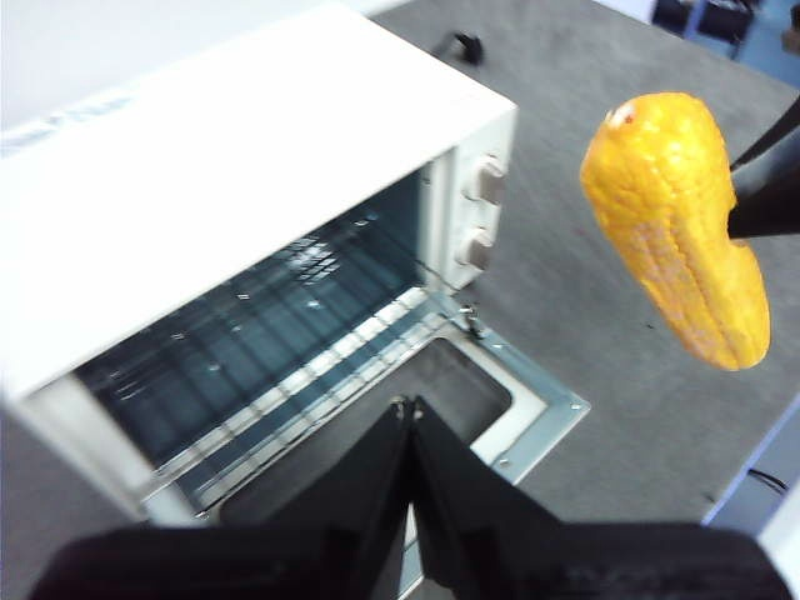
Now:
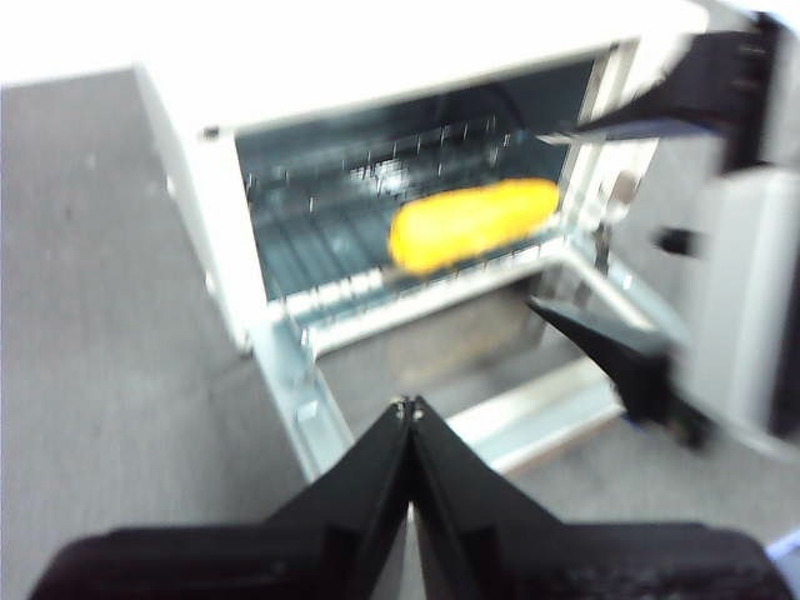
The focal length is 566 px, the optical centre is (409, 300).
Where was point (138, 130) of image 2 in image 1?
out of view
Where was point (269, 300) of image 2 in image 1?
[155, 473]
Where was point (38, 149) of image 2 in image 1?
out of view
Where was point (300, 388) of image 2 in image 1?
hidden
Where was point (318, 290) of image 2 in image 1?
[199, 446]
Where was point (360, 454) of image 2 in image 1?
on the gripper
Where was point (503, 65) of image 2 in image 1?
[330, 218]
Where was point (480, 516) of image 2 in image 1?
on the gripper
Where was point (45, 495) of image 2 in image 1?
out of view
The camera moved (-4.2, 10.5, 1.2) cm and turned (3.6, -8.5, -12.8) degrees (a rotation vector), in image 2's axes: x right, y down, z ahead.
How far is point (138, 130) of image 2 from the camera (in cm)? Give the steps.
Match in image 1: out of view, so can't triangulate
Depth by eye ≈ 62.0 cm
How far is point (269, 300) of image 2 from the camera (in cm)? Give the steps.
Match in image 1: (155, 473)
Lens distortion: small
Without the rotation = (155, 473) rotated by (-3.6, 8.5, 12.8) degrees = (212, 452)
Parallax in y = 452 − 300 = 152 px
Pixels from centre = 452 − 300 = 152 px
Depth = (focal length × move down − pixels from centre × move ahead) / parallax = (566 × 10.5 − 152 × 1.2) / 152 = (5943 − 182.4) / 152 = 5760.6 / 152 = 37.9 cm
